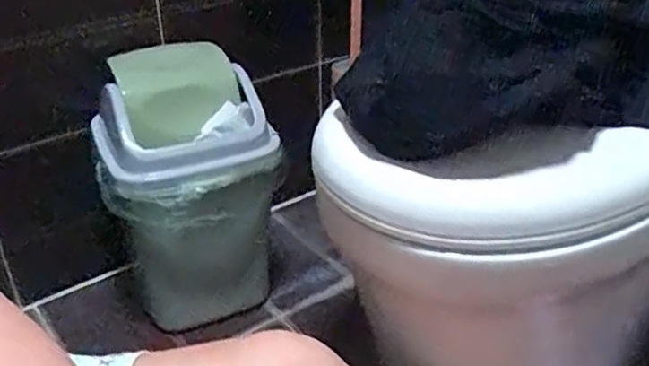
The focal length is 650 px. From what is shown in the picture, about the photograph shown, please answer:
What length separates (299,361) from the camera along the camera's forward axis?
0.532 metres

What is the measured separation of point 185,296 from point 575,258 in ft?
2.138

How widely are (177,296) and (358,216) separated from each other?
0.546 meters

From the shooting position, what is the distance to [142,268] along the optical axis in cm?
103.6

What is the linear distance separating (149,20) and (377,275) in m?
0.614

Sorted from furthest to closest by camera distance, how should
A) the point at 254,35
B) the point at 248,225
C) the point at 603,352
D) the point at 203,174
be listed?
the point at 254,35 > the point at 248,225 > the point at 203,174 > the point at 603,352

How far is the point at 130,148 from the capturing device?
2.819ft

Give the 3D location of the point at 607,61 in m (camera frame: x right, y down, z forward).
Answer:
(0.275, -0.118, 0.630)

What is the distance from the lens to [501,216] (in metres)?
0.529

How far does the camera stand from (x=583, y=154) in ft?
1.865

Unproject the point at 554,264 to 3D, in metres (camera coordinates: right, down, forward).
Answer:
(0.194, 0.069, 0.548)

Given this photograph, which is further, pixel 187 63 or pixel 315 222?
pixel 315 222

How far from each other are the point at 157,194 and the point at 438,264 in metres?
0.428

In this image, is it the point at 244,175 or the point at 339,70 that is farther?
the point at 339,70

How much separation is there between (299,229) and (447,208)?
703mm

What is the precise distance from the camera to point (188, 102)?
895mm

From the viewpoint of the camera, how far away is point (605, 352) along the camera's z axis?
2.529 ft

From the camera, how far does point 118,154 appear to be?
86.7cm

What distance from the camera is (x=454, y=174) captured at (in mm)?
551

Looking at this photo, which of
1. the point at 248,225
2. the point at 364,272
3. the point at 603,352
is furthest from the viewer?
the point at 248,225

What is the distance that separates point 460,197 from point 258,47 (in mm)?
736

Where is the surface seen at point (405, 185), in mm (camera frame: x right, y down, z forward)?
(69, 2, 552)

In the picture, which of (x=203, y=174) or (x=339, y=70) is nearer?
(x=203, y=174)
